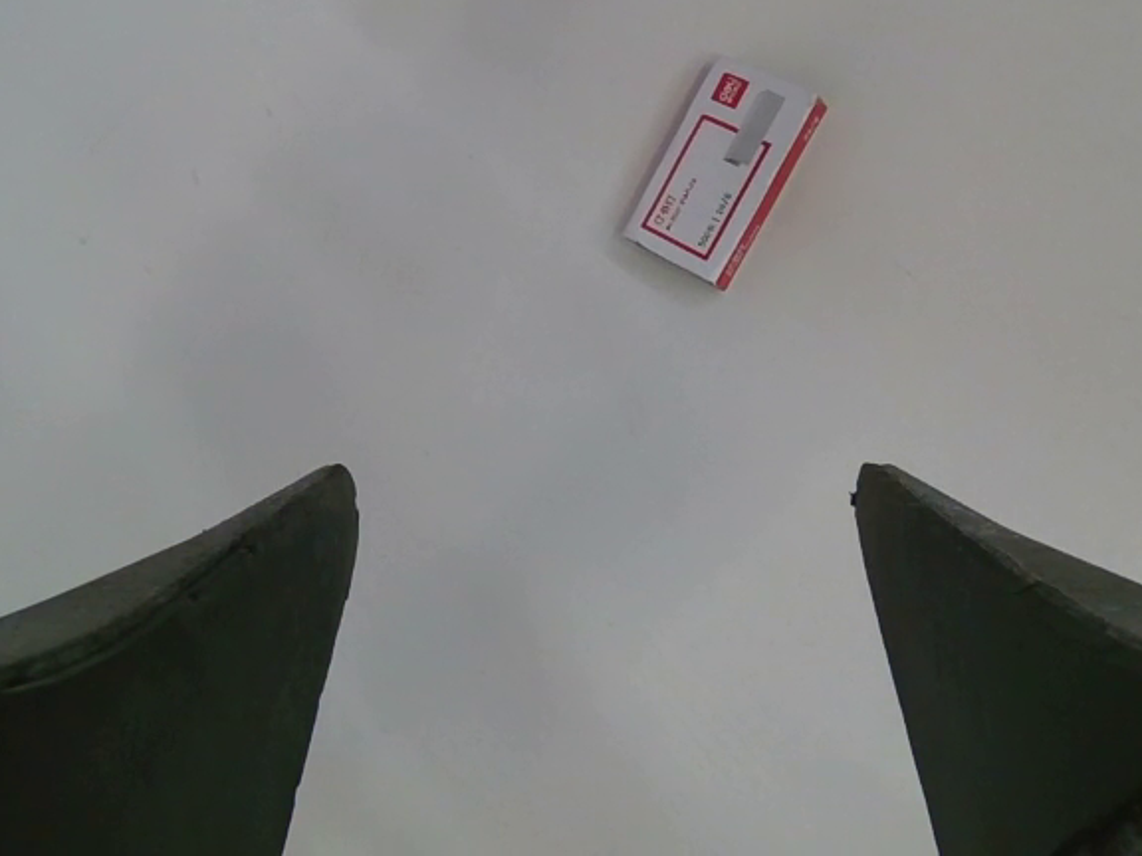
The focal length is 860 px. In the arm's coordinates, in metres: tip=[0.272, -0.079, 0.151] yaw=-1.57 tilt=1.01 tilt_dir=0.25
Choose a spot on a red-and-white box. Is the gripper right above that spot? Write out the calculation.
Red-and-white box: at (754, 113)
Spot straight below the gripper: (767, 472)
Offset right in the picture ≈ -0.001 m
Offset up in the picture ≈ 0.118 m
Picture right, in the arm's axes = (cos(yaw), sin(yaw)) = (cos(-1.57), sin(-1.57)) = (0.001, -1.000)
Picture up, in the arm's axes = (-sin(yaw), cos(yaw)) = (1.000, 0.001)
Move = offset right × picture right + offset up × picture up = -0.001 × (0.001, -1.000) + 0.118 × (1.000, 0.001) = (0.118, 0.001) m
New position = tip + move = (0.272, -0.079) + (0.118, 0.001) = (0.390, -0.078) m
Distance to move = √(0.118² + 0.001²) = 0.118 m
Lined up (within 0.02 m)? 0.118 ≥ 0.02, so no
